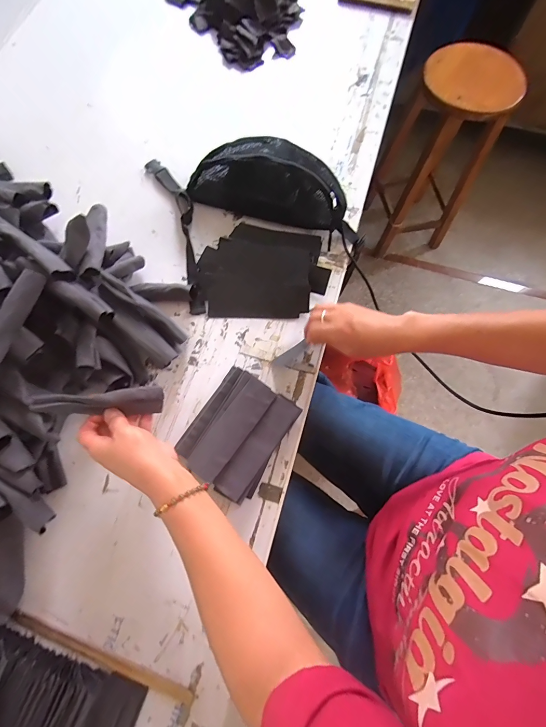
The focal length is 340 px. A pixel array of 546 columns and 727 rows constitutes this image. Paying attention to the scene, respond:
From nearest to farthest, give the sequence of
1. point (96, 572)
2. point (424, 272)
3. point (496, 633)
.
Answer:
point (496, 633) → point (96, 572) → point (424, 272)

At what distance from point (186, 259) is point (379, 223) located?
1240 mm

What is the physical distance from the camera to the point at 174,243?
0.599 m

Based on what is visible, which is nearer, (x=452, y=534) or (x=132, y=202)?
(x=452, y=534)

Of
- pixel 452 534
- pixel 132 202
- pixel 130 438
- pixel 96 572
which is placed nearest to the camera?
pixel 452 534

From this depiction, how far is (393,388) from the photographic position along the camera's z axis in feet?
3.582

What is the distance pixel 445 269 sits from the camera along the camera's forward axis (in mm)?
1457

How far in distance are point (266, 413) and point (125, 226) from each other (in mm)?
438

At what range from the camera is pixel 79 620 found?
1.392 feet

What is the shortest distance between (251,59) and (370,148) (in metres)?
0.339

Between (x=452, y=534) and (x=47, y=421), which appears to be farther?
(x=47, y=421)

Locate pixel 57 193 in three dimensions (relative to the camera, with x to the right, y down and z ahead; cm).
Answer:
(-40.8, -32.2, 63.8)

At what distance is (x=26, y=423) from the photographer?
439 millimetres

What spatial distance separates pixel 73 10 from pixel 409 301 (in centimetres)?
137.8

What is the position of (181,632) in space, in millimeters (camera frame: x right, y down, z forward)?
(-116, 342, 428)

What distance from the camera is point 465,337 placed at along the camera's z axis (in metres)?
0.423

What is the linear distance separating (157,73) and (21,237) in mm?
528

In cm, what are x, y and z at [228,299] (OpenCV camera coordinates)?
(-7.3, -10.5, 55.8)

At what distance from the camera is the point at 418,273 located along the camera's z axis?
148.5 cm

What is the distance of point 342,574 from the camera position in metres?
0.476

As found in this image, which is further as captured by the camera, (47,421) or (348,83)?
(348,83)

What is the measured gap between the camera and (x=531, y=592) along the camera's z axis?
216 millimetres

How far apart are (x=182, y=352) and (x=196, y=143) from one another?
44.3 cm
